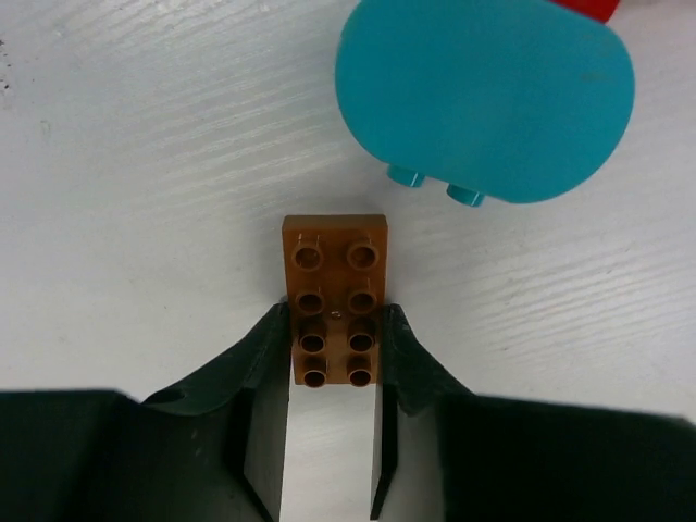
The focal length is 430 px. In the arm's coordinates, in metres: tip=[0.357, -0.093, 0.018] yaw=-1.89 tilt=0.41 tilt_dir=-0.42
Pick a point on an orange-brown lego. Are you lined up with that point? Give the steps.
Orange-brown lego: pixel (334, 288)
Where the gripper would land: (327, 316)
Offset right in the image: about 0.002 m
Offset up in the image: about 0.015 m
Image right, in the arm's axes = (cos(yaw), sin(yaw)) = (cos(-1.89), sin(-1.89)) = (-0.314, -0.949)
Image up, in the arm's axes = (-sin(yaw), cos(yaw)) = (0.949, -0.314)
Move = offset right * image right + offset up * image up = 0.002 * (-0.314, -0.949) + 0.015 * (0.949, -0.314) = (0.014, -0.007) m
New position = tip + move = (0.357, -0.093) + (0.014, -0.007) = (0.371, -0.100) m
Length of the move = sqrt(0.014^2 + (-0.007)^2) = 0.016 m
Lined up (within 0.02 m)? 0.016 < 0.02, so yes
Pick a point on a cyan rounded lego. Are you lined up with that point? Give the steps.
Cyan rounded lego: pixel (484, 98)
Where the gripper would land: (327, 316)
Offset right in the image: about 0.032 m
Offset up in the image: about 0.075 m
Image right, in the arm's axes = (cos(yaw), sin(yaw)) = (cos(-1.89), sin(-1.89)) = (-0.314, -0.949)
Image up, in the arm's axes = (-sin(yaw), cos(yaw)) = (0.949, -0.314)
Move = offset right * image right + offset up * image up = 0.032 * (-0.314, -0.949) + 0.075 * (0.949, -0.314) = (0.061, -0.054) m
New position = tip + move = (0.357, -0.093) + (0.061, -0.054) = (0.418, -0.147) m
Length of the move = sqrt(0.061^2 + (-0.054)^2) = 0.081 m
Lined up (within 0.02 m)? 0.081 >= 0.02, so no
